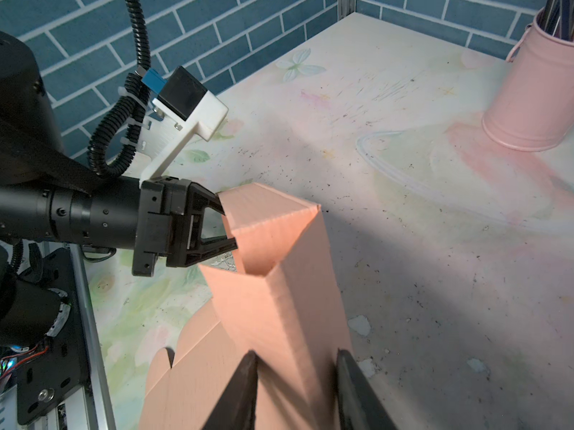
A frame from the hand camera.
1. How far away does the spot at pixel (x=73, y=359) sit from the point where this was shot?
27.4cm
2. What's the as-the-crow-flies distance from the spot at pixel (x=186, y=105) to the spot at pixel (x=178, y=243)?
10.4cm
3. Estimate the camera's range to the spot at pixel (x=186, y=105).
19.9cm
4. Checking: how far is the spot at pixel (x=178, y=243) from my camera right now?
20.2cm
5. Compute the depth of the spot at pixel (x=172, y=70) in camera coordinates.
50.9cm
